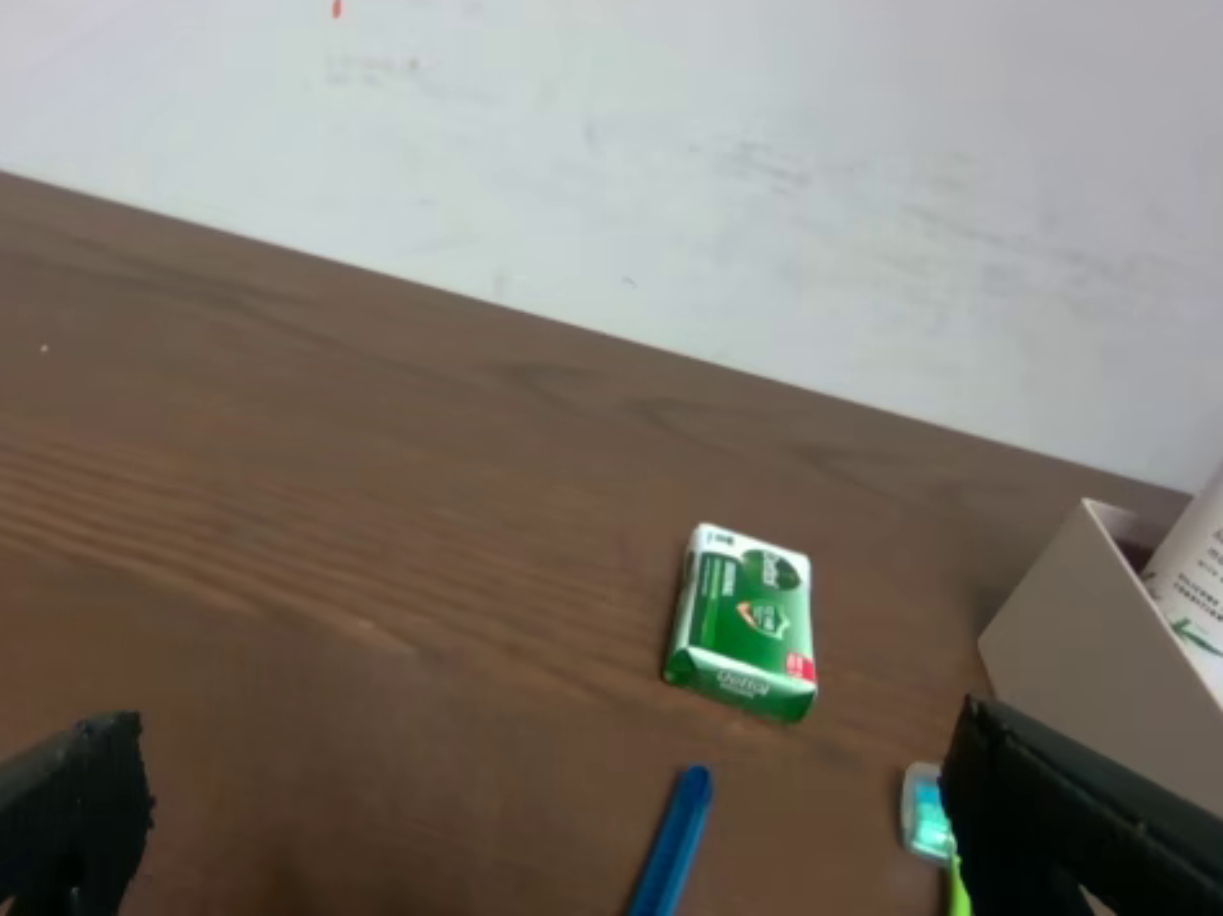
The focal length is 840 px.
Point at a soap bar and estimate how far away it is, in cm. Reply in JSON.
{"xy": [739, 648], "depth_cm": 33.1}
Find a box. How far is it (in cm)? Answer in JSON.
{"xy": [1087, 667], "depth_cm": 32.5}
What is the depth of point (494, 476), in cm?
43.6
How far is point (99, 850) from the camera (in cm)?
8.5
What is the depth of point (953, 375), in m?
0.61
